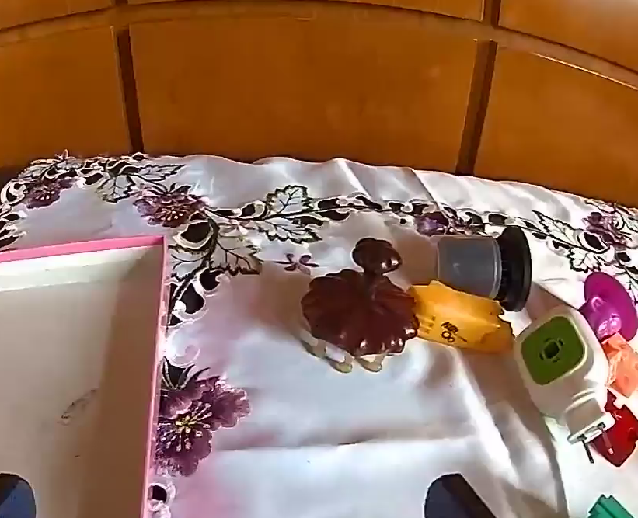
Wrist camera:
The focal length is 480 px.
The distance from the camera to the surface at x=333, y=311 is 24.8 cm.
The camera sees the surface at x=242, y=208 at a depth of 39.0 cm.
The distance between the lens and the surface at x=243, y=9 is 43.6 cm.
